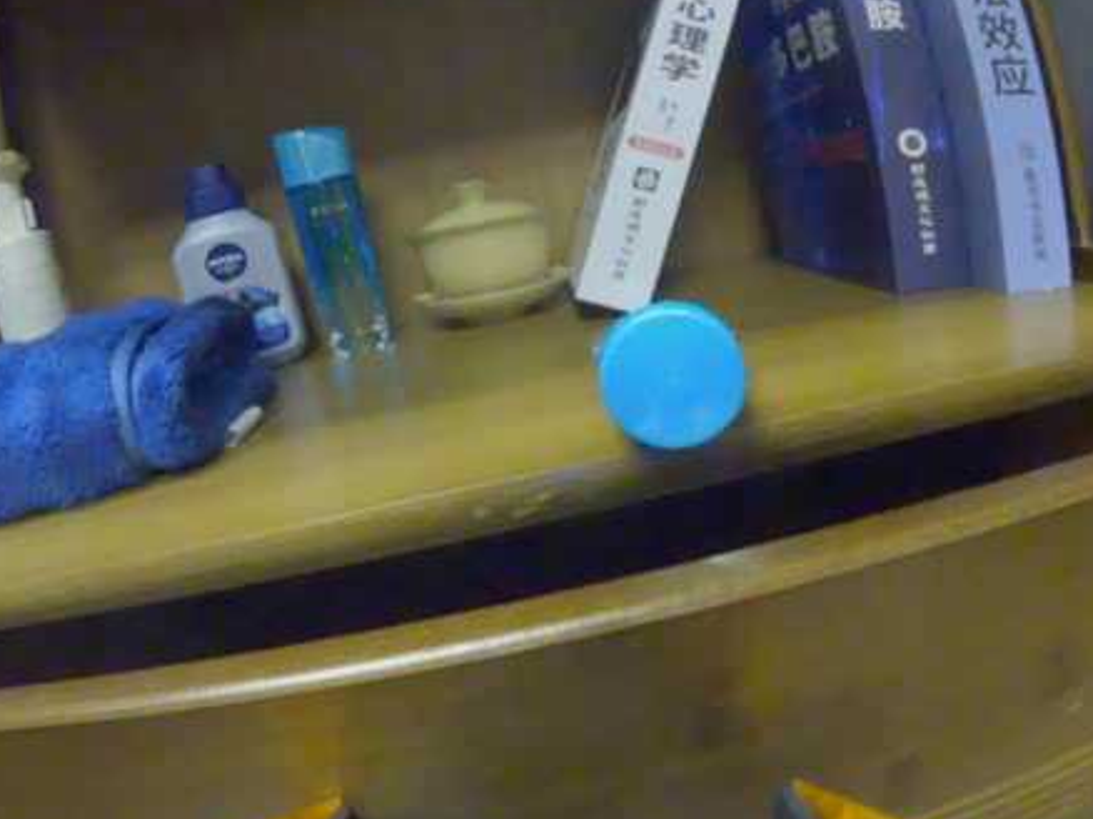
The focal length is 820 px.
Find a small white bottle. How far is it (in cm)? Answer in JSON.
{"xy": [228, 258], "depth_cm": 40.3}
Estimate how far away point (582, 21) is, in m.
0.438
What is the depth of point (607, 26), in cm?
44.1
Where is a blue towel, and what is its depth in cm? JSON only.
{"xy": [51, 420], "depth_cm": 21.7}
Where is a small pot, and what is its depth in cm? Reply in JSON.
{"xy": [482, 250], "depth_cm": 38.9}
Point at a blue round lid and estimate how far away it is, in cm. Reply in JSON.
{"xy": [672, 358], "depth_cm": 16.8}
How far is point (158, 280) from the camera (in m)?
0.464
